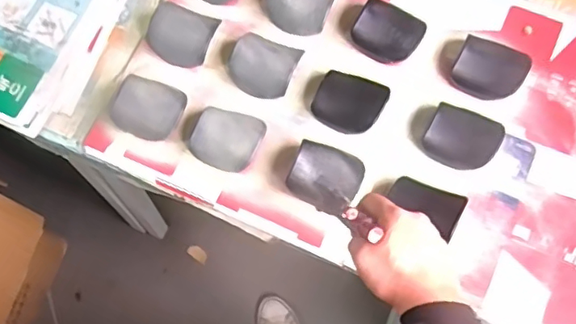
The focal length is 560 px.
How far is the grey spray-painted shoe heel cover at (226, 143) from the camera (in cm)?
75.5
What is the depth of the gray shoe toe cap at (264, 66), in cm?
78.9
